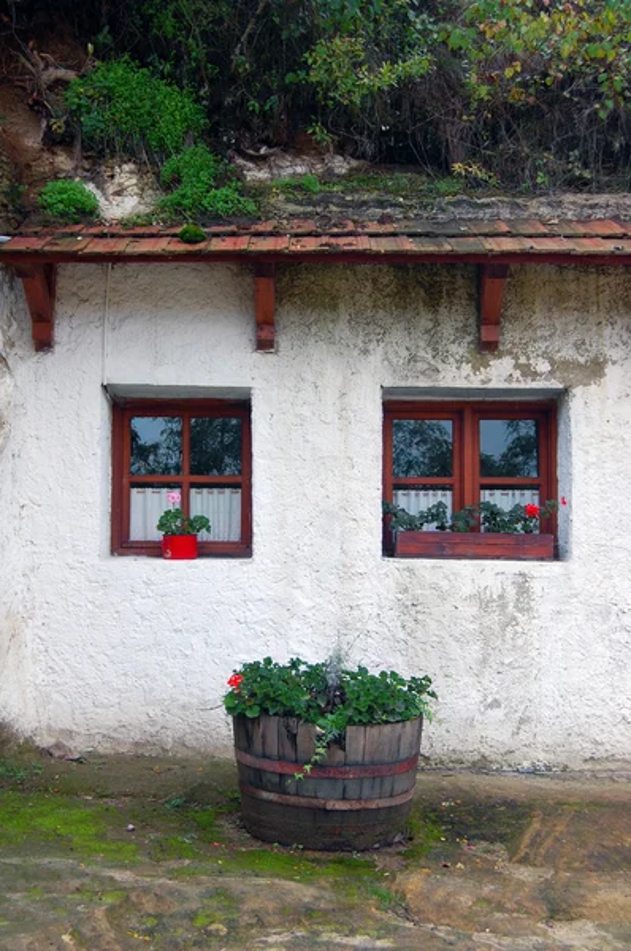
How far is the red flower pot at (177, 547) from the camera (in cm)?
614.8
